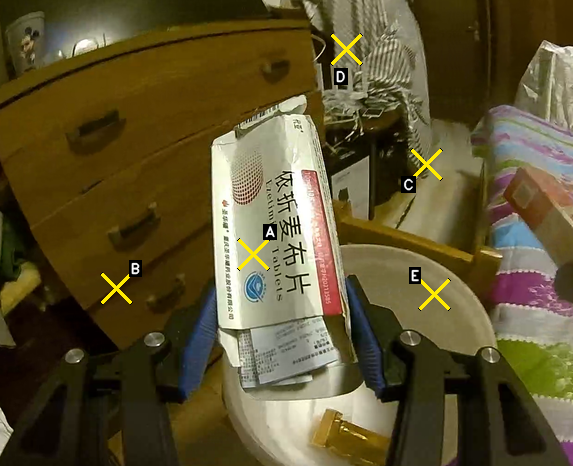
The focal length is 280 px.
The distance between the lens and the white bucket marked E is 268 mm.
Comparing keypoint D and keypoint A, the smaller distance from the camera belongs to keypoint A.
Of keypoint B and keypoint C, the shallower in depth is keypoint B.
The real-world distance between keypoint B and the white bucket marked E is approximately 516 mm.
